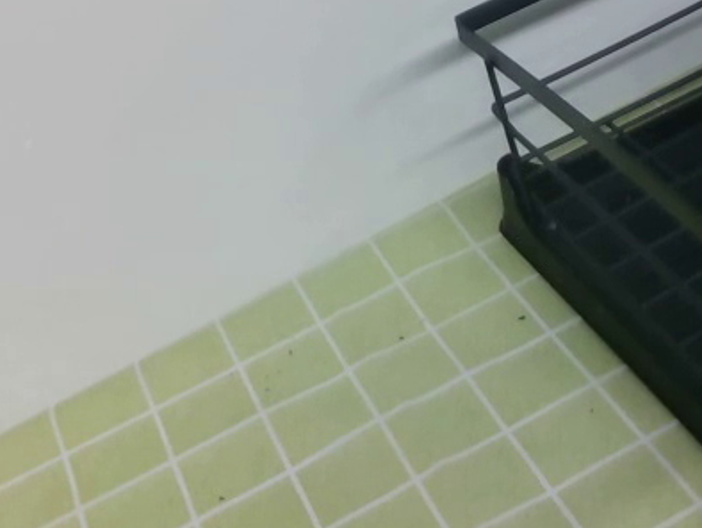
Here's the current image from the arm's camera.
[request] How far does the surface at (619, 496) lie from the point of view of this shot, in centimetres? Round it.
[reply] That's 46 centimetres.
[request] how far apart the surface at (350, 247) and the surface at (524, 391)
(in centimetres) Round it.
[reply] Around 14 centimetres.
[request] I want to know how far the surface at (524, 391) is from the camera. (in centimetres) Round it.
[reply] Depth: 52 centimetres.
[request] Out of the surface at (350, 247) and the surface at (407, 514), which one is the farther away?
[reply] The surface at (350, 247) is deeper.
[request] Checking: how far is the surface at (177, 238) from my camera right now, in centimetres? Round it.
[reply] It's roughly 55 centimetres from the lens.
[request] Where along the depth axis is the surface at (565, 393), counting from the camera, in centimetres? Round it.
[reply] Looks like 51 centimetres.
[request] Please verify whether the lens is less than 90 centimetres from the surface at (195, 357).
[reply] yes
